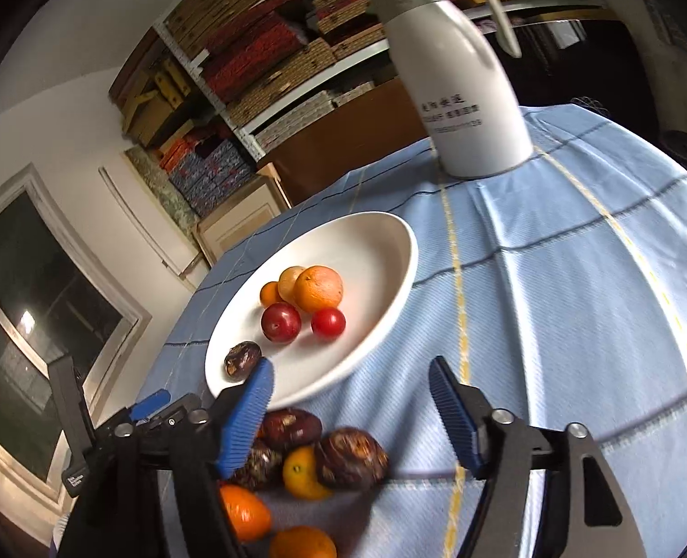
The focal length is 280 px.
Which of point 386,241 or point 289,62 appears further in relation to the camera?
point 289,62

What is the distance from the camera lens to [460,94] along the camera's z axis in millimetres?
247

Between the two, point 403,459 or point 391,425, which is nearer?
point 403,459

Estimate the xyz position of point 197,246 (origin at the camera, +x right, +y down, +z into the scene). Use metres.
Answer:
(-0.879, -0.198, 1.514)

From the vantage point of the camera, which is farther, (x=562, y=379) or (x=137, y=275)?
(x=137, y=275)

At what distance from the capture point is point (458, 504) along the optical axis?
9.9 cm

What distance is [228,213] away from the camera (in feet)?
4.320

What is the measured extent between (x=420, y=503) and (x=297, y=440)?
0.282 ft

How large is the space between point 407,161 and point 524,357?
0.433 m

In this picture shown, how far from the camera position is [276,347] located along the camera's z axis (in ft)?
0.906

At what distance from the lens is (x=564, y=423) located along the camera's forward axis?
0.095 metres

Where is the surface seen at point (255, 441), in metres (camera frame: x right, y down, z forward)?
(-0.062, 0.113, 0.164)

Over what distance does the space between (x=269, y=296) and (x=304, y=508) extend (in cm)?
21.6

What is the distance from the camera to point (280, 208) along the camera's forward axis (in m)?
1.241

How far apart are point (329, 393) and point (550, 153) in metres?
0.377

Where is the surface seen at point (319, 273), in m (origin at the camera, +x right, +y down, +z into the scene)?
(-0.021, -0.005, 0.253)

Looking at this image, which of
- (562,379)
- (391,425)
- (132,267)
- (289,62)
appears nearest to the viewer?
(562,379)

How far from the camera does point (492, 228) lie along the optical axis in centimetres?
23.1

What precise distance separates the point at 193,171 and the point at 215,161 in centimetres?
17.4

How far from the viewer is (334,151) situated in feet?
3.643

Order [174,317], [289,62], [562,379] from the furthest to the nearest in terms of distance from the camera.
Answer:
[174,317], [289,62], [562,379]

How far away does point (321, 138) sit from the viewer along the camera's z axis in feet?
3.568

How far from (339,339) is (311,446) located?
10.3cm
